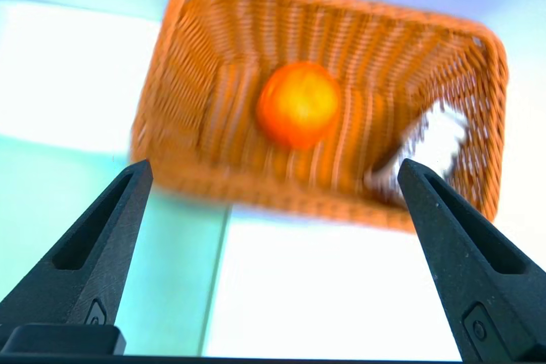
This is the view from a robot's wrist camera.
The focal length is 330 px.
Q: After mirroring the image left-to-right, is the orange basket near (408,57) on the right or left side?
A: left
Q: In standard image coordinates, is the x value of the orange basket near (408,57) less than half the image width?
A: no
